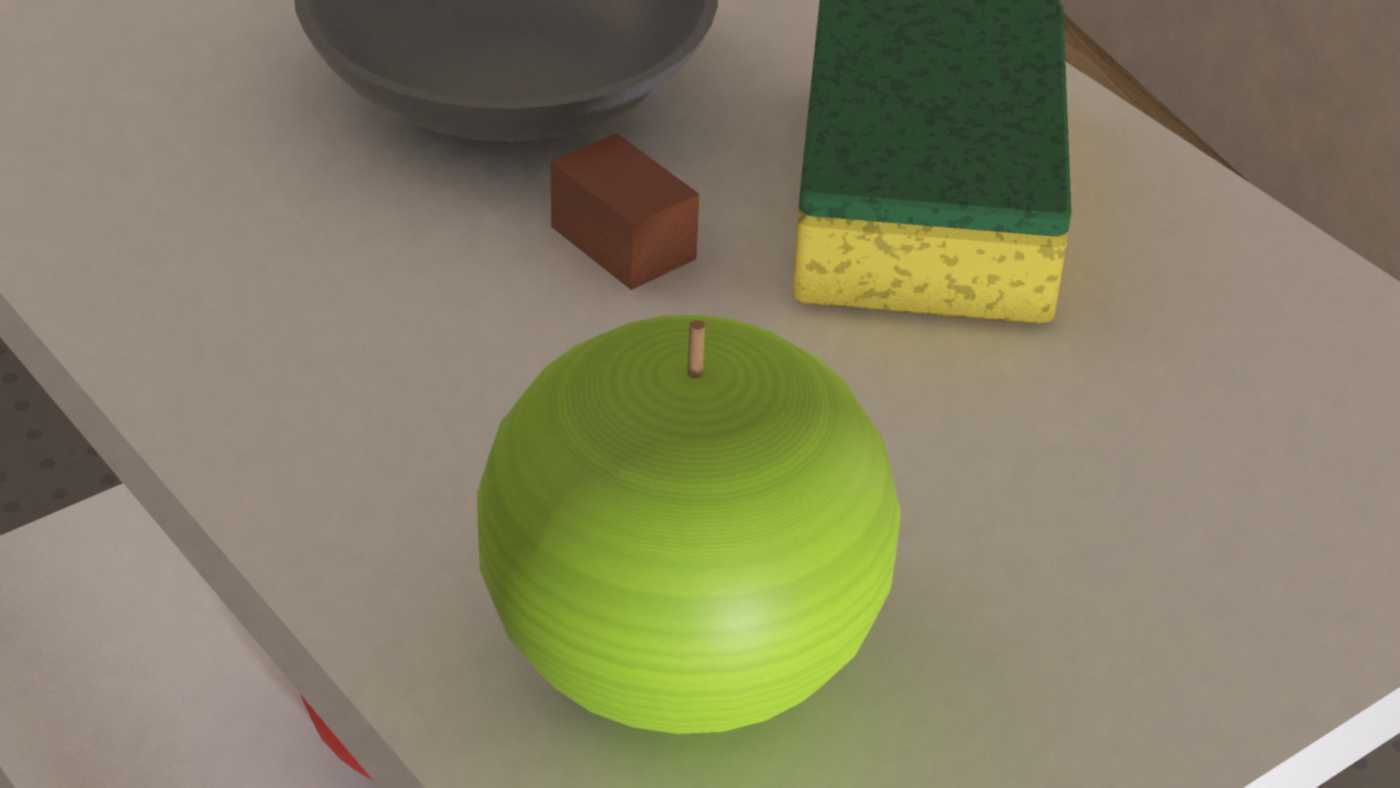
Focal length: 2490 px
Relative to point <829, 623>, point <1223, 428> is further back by 10 cm.
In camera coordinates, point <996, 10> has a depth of 56 cm.
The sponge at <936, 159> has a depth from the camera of 52 cm.
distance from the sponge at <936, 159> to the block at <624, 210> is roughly 7 cm
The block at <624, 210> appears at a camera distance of 52 cm.
